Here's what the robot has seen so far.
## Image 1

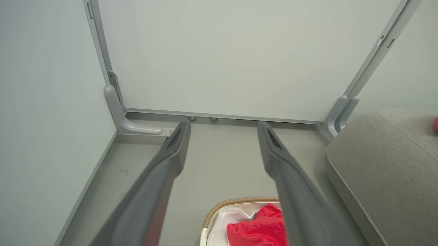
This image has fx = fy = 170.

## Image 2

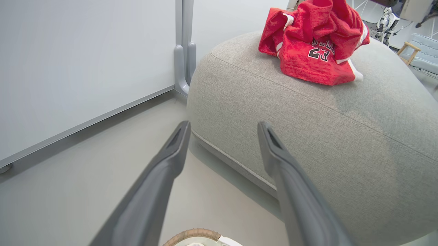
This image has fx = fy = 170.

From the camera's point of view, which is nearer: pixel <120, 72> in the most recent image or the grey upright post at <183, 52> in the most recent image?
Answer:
Going with pixel <120, 72> in the most recent image.
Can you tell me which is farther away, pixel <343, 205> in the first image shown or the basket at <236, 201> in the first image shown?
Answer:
Pixel <343, 205> in the first image shown is the more distant one.
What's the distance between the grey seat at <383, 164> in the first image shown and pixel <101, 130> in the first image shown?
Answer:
Straight line: 78.0 cm.
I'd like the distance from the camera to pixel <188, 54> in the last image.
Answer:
Pixel <188, 54> in the last image sits about 67.2 cm away.
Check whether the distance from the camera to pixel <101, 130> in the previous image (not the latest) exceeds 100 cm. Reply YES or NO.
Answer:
NO
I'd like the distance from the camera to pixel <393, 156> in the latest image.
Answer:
23.7 cm, roughly.
